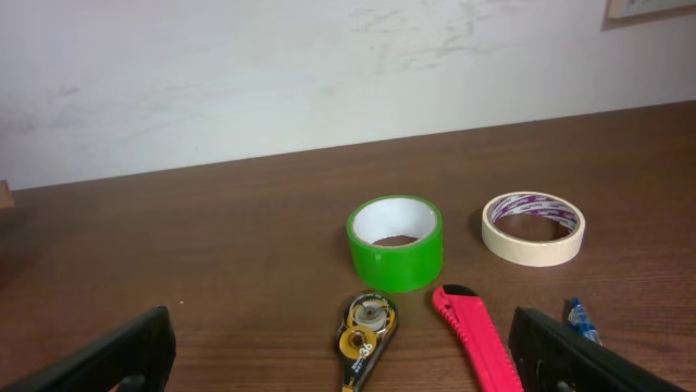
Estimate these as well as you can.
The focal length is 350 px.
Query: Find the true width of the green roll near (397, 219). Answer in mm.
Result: 82
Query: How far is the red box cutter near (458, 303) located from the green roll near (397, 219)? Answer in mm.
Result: 119
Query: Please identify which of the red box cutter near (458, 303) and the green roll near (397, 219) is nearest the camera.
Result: red box cutter
